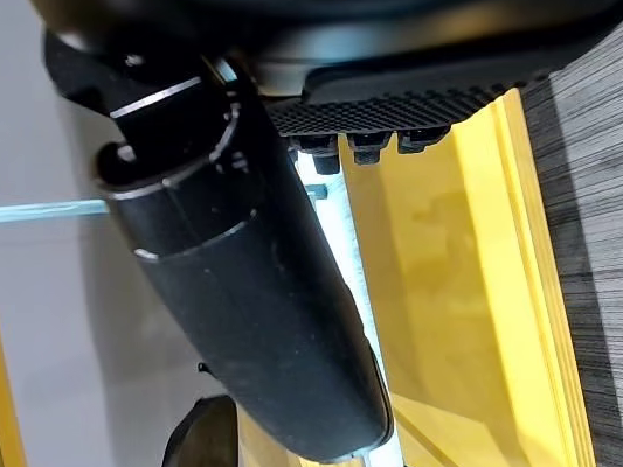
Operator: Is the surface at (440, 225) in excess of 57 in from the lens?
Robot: no
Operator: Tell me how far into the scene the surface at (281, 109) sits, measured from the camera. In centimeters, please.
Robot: Estimated at 7.3 cm.
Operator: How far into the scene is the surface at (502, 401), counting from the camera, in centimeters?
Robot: The surface at (502, 401) sits about 54.8 cm away.
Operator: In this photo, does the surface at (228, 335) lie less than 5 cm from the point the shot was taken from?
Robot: no
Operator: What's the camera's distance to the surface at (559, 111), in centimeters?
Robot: Close to 61.5 cm.
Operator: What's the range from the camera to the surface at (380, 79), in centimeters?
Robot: Depth: 5.9 cm.
